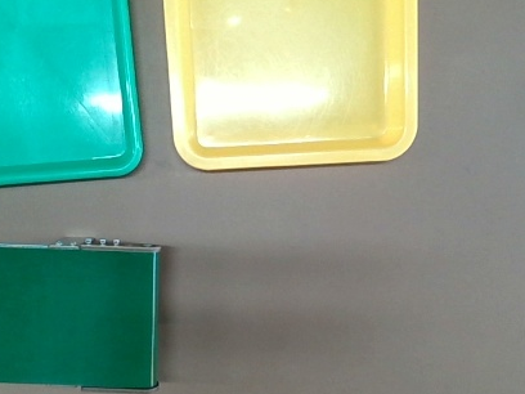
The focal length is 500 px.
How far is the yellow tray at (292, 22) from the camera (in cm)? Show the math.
Physical size ≈ 26.4 cm
Edge pixels: (167, 49), (416, 49)
Size in pixels = 416 - 167 = 249 px
Distance from the camera = focal length · physical size / size in pixels = 500 · 26.4 / 249 = 53.0 cm
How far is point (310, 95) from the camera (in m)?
0.555
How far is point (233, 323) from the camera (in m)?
0.592
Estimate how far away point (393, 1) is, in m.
0.530
